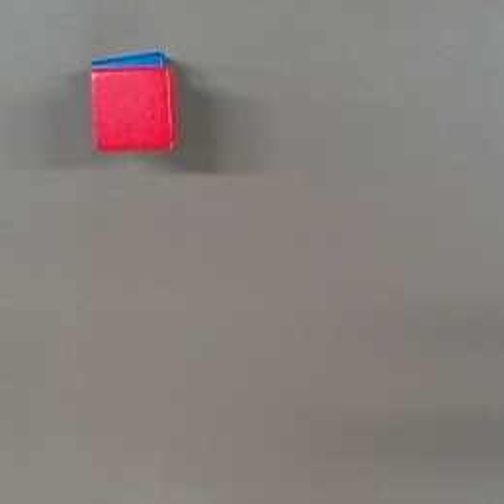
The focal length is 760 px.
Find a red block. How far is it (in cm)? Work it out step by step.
Location: (133, 108)
Endpoints: (131, 67), (135, 151)
Size in pixels = √((135 - 131)² + (151 - 67)²) = 84 px
Physical size ≈ 5.3 cm
Depth = focal length × physical size / size in pixels = 760 × 5.3 / 84 = 48.0 cm
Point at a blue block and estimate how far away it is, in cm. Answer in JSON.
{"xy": [129, 61], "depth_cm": 50.6}
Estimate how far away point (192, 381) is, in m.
0.622
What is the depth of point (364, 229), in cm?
58.4
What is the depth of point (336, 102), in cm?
55.5
